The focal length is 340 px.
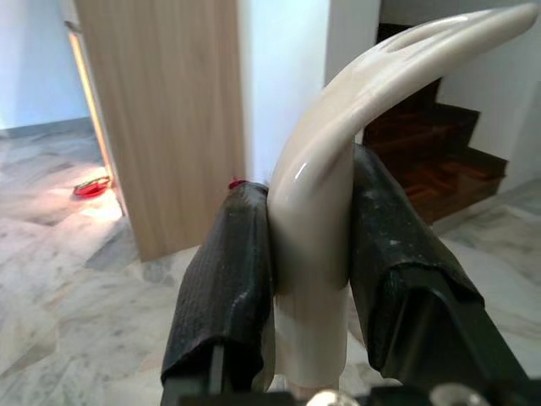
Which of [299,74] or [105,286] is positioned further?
[105,286]

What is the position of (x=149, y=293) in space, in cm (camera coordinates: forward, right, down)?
(104.5, -37.3, 29.3)

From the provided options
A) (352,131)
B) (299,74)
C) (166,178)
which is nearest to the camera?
(352,131)

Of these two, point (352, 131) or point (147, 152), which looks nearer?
point (352, 131)

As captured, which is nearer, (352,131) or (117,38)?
(352,131)

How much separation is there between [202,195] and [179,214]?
9.9 centimetres

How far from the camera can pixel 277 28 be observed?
0.819m

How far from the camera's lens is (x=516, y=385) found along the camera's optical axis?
79 mm

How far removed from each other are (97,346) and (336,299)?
1.003 metres

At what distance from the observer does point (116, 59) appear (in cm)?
86.8

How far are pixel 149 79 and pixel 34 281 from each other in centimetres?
75.7

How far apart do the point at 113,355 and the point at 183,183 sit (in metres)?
0.525

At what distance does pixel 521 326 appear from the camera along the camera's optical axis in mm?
899

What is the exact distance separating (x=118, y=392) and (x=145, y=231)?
47.8cm

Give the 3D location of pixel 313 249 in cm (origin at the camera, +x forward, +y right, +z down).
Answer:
(7.2, 0.9, 1.1)

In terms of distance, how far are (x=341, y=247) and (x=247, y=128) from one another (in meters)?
1.056

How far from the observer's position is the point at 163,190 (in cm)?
108.7

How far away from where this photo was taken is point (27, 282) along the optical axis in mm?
1103

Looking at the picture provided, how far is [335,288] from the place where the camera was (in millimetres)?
80

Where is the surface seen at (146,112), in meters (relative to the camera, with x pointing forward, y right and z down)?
(0.954, -0.347, -0.236)

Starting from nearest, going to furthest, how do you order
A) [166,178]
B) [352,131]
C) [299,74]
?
[352,131], [299,74], [166,178]

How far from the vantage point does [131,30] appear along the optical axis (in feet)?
2.811

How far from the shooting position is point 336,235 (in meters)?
0.072
